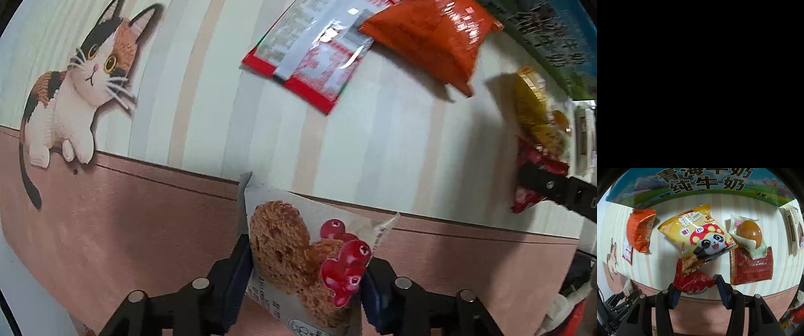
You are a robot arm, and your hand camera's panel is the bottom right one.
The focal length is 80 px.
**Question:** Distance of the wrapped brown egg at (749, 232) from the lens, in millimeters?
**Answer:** 80 millimeters

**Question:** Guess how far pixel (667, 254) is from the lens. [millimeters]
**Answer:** 123 millimeters

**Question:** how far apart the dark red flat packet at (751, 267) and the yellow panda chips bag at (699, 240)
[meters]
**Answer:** 0.088 meters

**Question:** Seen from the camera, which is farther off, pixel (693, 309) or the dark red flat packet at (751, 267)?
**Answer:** pixel (693, 309)

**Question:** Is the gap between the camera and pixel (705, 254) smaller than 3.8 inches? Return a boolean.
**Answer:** true

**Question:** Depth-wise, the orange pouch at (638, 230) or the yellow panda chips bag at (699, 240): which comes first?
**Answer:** the yellow panda chips bag

